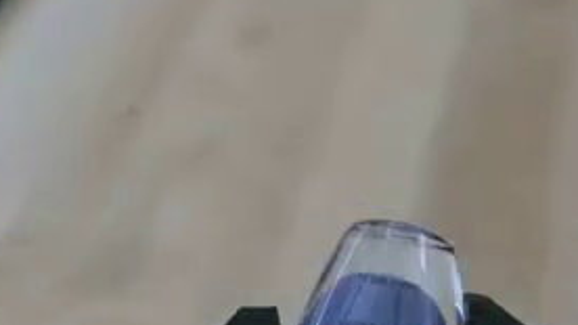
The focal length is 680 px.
How far away from the viewer does the spot at [116, 72] sit (centimeters)?
36.8 cm.
Looking from the camera, how much further away is the spot at [105, 19] than the spot at [122, 261] (centimeters)?
11.7 cm.
Please report the distance between the lens and the spot at [61, 34]. (Unit: centimeters)
40.5 cm.
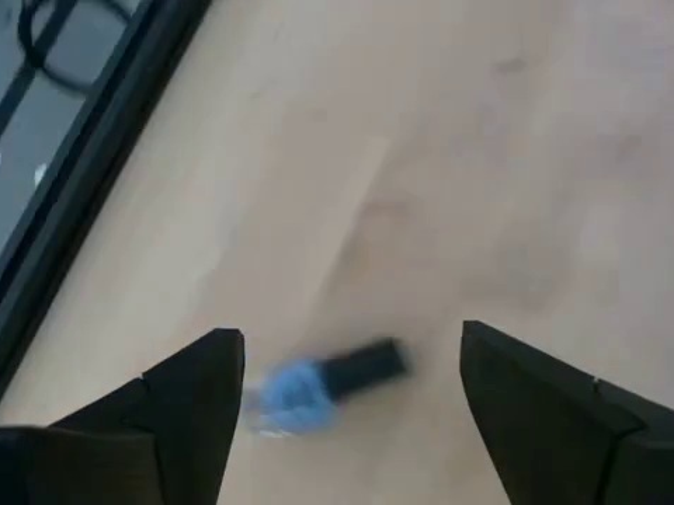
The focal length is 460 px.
How far away from the viewer does the spot at [333, 292] sit (centimeters)?
18.1 cm.
Please report the distance between the lens and the spot at [417, 316]. (Unit: centimeters)
17.4 cm.
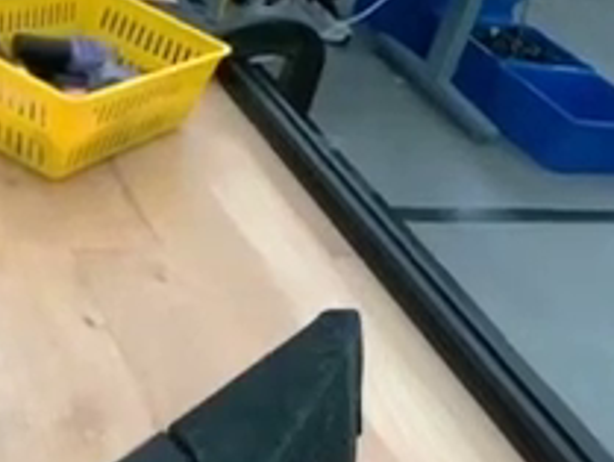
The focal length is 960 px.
How far away from the viewer does the spot at [380, 434] sit (centimeters)?
42.4 cm.
Please report the distance between the lens and the spot at [336, 57]. (Unit: centimeters)
344.6 cm.
